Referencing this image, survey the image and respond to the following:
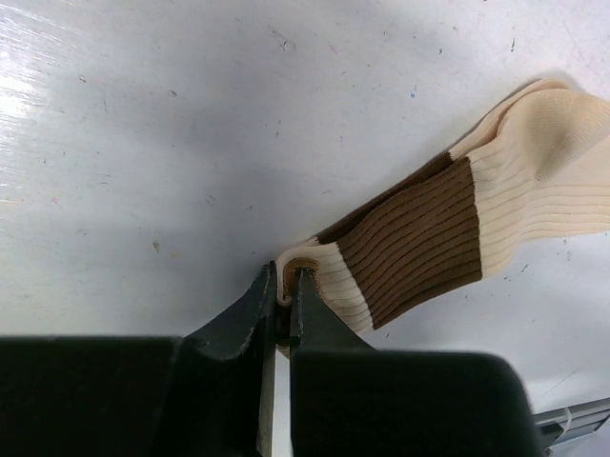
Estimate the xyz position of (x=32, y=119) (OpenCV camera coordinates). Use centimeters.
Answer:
(-7.0, -2.9, 9.5)

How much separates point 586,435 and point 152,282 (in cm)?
72.5

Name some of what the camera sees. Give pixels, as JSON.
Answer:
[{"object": "brown band", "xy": [419, 238]}]

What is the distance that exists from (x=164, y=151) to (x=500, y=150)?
136 mm

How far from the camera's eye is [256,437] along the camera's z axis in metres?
0.074

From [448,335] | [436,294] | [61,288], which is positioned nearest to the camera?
[61,288]

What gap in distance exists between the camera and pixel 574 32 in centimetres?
15.2

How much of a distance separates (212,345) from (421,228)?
0.122 m

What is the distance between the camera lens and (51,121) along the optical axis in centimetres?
9.7

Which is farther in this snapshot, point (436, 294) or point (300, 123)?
point (436, 294)

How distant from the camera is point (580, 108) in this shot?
16.3cm

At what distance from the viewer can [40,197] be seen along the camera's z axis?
0.344ft

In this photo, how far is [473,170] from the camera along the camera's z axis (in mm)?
162

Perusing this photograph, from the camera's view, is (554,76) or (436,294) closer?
(554,76)

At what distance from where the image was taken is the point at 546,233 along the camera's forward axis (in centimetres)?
21.5

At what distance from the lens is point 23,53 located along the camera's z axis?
0.287 feet

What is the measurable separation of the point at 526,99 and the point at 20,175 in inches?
7.25

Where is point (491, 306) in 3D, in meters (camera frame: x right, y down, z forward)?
(0.124, 0.050, 0.245)
